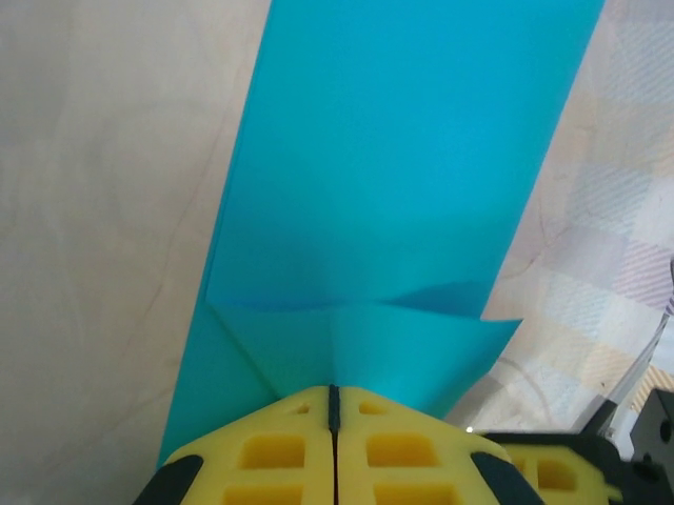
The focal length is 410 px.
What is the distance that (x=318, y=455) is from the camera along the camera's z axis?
0.063 meters

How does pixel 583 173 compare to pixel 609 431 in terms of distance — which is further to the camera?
pixel 609 431

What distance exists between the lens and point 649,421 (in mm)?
135

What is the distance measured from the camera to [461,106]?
91 mm

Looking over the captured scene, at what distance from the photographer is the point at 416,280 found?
102mm

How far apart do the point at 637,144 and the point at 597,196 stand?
0.133ft

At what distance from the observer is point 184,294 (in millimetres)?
62

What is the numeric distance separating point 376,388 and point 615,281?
0.230m

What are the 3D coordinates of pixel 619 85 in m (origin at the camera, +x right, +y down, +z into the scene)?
(0.107, -0.062, 0.152)

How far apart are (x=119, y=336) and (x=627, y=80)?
0.189 metres

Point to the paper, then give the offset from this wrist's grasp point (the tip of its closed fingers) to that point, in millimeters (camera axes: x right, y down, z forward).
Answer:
[400, 158], offset (13, -54, -10)

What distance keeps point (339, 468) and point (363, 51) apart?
0.066m

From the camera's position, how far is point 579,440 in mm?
123

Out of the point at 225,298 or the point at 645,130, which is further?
the point at 645,130

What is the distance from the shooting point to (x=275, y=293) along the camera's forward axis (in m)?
0.073

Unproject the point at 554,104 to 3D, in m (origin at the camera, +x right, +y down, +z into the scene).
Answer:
(0.066, -0.044, 0.120)

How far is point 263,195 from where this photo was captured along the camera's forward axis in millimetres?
65

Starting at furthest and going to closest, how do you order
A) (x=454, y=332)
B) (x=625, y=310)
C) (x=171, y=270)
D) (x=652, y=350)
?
(x=652, y=350) > (x=625, y=310) > (x=454, y=332) > (x=171, y=270)
